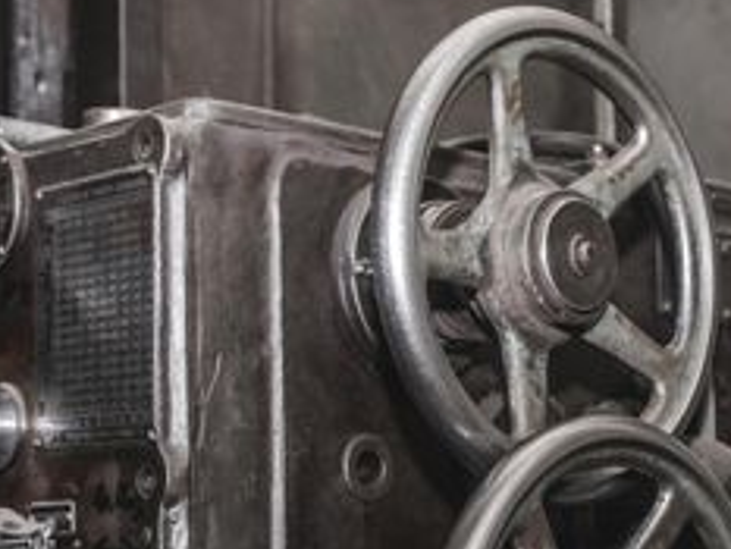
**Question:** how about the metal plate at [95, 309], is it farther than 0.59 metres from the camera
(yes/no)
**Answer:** Yes.

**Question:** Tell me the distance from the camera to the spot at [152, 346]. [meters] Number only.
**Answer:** 1.22

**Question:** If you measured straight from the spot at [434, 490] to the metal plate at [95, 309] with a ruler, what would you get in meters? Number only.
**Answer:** 0.21

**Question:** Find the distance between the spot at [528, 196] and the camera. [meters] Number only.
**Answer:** 1.29

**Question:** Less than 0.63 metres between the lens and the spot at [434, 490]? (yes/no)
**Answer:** No.

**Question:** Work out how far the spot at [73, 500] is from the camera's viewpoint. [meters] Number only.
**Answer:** 1.27

